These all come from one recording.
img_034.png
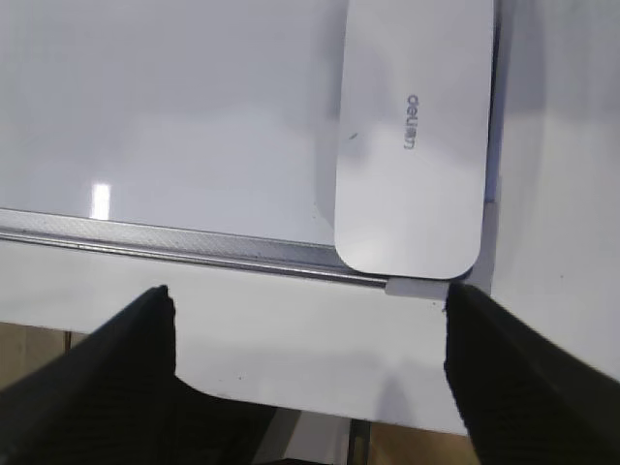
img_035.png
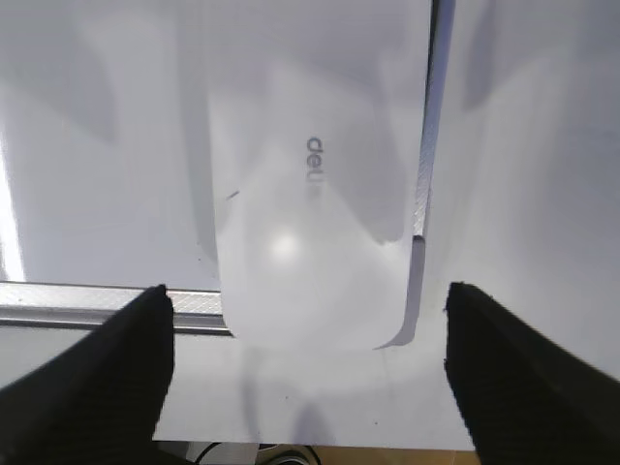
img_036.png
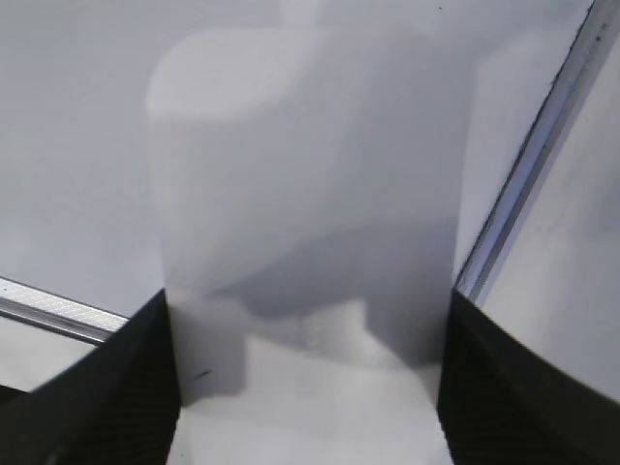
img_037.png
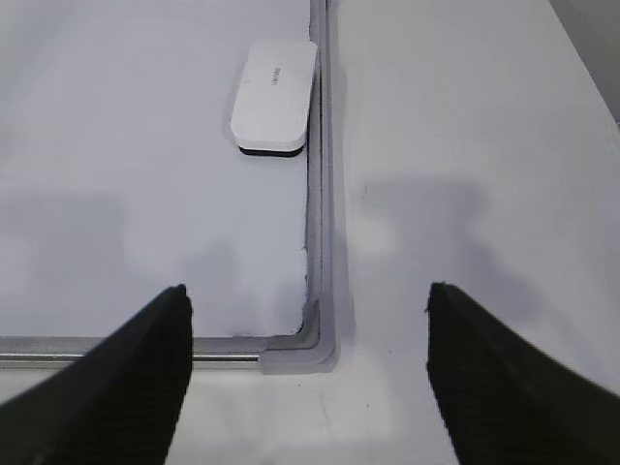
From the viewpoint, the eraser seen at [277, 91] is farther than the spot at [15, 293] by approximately 8.8 cm.
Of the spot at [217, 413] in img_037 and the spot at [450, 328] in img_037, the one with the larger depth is the spot at [217, 413] in img_037.
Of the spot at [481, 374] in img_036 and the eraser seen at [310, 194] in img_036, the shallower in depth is the spot at [481, 374] in img_036.
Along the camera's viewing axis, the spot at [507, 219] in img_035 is 19.1 cm out.
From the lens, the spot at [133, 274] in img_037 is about 32.6 cm away.
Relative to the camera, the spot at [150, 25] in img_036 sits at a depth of 22.4 cm.
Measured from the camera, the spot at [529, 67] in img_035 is 16.9 cm away.
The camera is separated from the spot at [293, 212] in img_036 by 11.0 cm.
